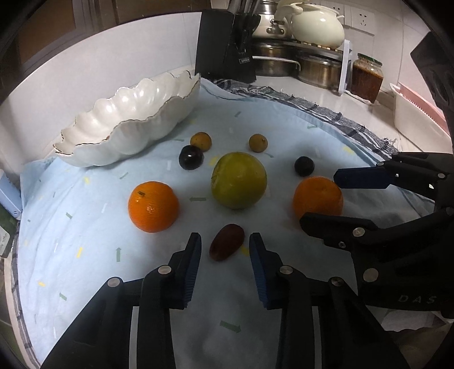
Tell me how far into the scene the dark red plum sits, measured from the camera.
~120 mm
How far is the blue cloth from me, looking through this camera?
~128 mm
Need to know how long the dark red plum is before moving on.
~32 mm
